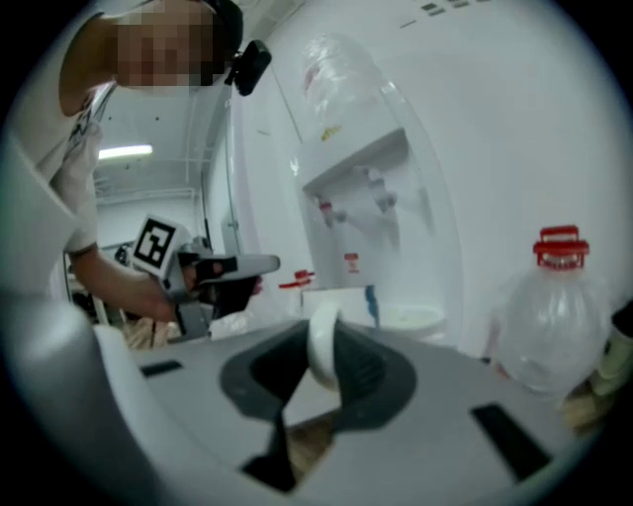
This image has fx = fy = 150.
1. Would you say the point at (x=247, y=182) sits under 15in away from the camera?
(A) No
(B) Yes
A
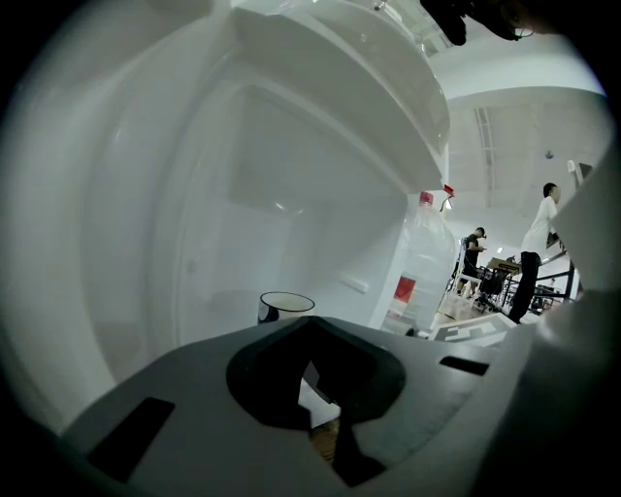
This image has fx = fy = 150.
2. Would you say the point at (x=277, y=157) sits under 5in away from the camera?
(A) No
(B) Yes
A
